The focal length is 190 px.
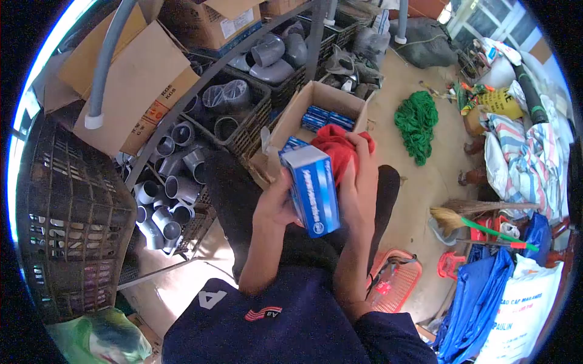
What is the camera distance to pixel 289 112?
632mm

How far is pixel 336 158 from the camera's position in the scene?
8.28 inches

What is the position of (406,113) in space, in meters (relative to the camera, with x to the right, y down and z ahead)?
(0.806, -0.527, 1.128)

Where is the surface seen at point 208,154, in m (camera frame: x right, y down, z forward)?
(-0.382, -0.134, 0.744)

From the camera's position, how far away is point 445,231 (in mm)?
1042

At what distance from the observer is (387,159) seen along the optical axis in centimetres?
117.5

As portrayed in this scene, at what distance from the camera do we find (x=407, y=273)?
91.5 cm

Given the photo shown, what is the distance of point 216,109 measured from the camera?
0.793 meters

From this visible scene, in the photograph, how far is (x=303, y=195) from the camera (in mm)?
200

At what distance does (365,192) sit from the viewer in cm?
24.9

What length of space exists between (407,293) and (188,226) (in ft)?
4.153

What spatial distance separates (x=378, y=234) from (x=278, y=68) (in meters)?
0.842

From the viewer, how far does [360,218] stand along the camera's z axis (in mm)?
248

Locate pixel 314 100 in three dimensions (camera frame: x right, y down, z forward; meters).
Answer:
(0.077, -0.359, 0.733)
